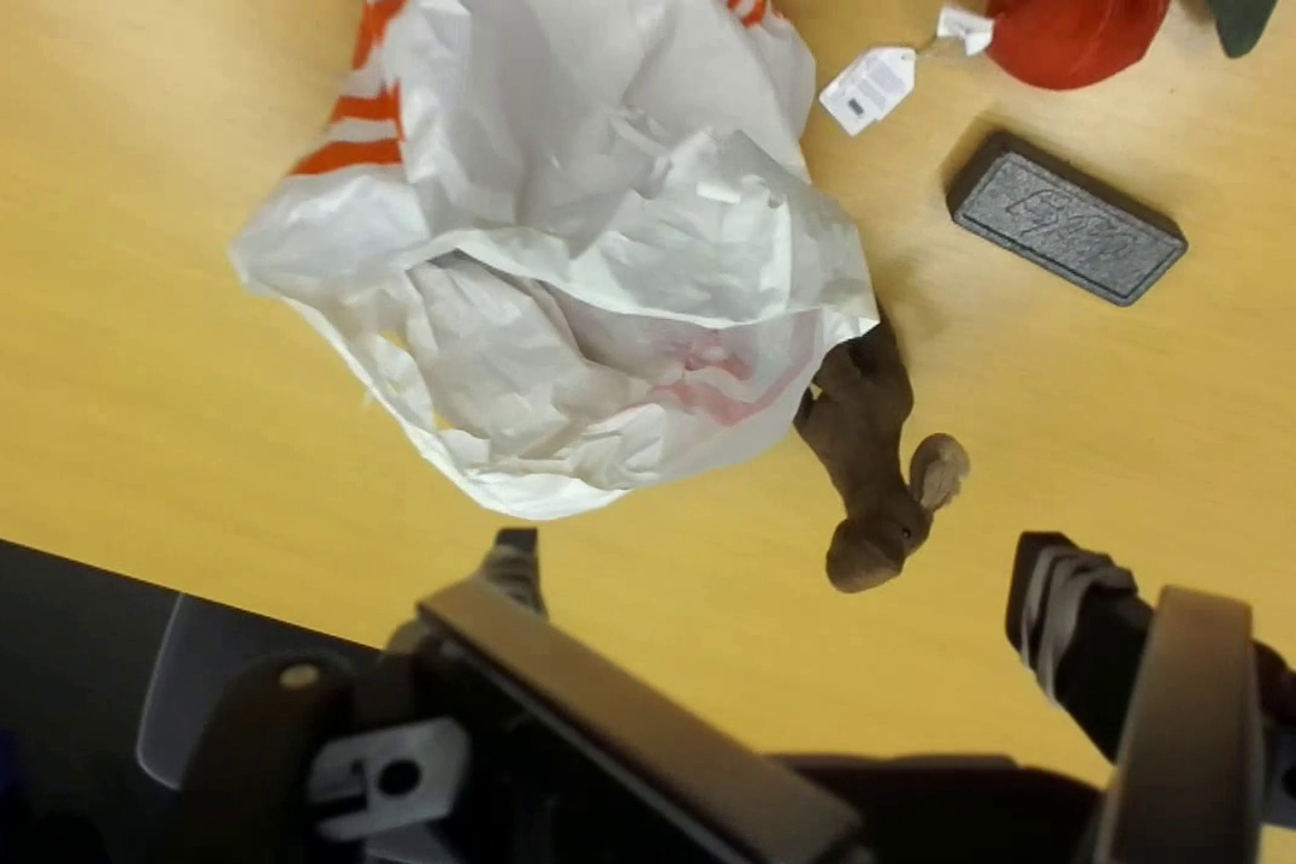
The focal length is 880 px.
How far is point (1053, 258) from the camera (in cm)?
52.4
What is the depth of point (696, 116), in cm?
46.5
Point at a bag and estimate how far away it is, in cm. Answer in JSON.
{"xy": [556, 244], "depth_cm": 35.2}
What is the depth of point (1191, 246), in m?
0.53
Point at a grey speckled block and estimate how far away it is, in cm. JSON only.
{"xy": [1027, 202], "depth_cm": 50.4}
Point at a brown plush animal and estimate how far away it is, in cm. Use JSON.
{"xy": [856, 407], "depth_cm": 53.5}
